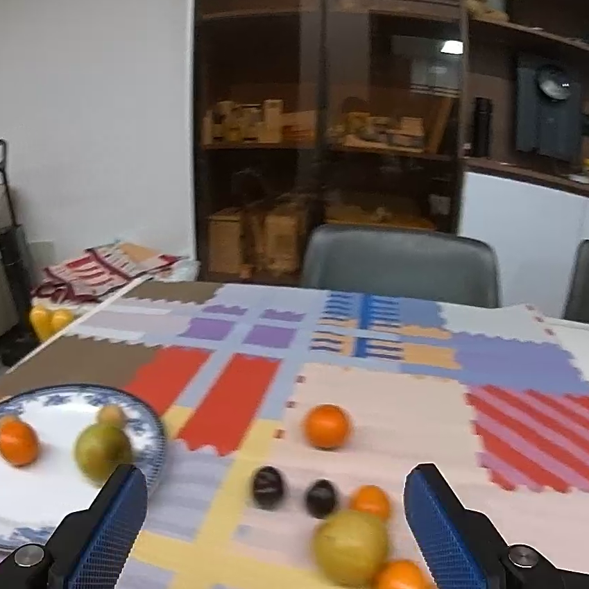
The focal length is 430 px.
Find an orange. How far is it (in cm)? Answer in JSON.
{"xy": [325, 424], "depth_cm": 34.9}
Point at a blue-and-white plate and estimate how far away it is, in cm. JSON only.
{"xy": [9, 508], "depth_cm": 27.3}
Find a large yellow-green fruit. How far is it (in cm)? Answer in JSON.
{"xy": [352, 540], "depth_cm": 22.7}
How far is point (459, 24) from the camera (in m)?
0.91
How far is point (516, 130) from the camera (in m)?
1.19
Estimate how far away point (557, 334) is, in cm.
59.4
